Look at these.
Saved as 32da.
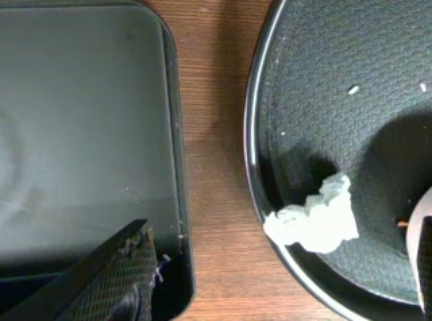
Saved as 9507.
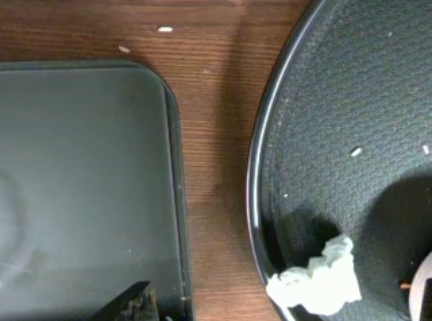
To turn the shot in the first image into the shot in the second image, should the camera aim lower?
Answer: no
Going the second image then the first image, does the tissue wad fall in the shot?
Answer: no
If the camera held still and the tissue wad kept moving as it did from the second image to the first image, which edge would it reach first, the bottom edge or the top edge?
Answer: the top edge
